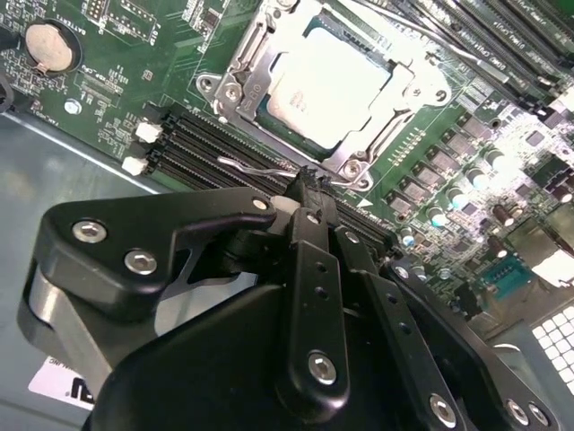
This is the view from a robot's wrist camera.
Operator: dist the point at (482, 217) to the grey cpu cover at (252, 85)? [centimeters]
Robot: about 14.4 centimeters
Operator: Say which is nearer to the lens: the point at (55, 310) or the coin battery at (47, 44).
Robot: the point at (55, 310)
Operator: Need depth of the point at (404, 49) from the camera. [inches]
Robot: about 6.0 inches
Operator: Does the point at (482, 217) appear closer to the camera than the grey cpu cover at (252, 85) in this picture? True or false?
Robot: false
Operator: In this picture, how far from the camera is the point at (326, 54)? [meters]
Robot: about 0.150 meters
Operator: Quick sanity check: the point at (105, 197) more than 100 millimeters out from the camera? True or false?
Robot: true
